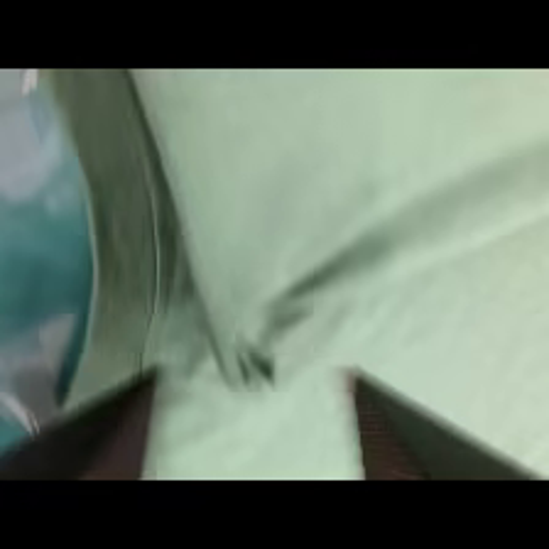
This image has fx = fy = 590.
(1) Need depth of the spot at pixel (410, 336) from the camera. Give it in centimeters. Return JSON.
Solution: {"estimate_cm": 27.5}
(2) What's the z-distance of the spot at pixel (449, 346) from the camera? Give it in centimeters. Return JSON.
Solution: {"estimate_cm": 28.9}
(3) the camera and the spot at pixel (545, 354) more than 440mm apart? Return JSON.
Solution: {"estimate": false}
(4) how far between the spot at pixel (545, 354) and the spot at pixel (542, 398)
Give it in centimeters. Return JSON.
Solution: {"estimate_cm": 3.0}
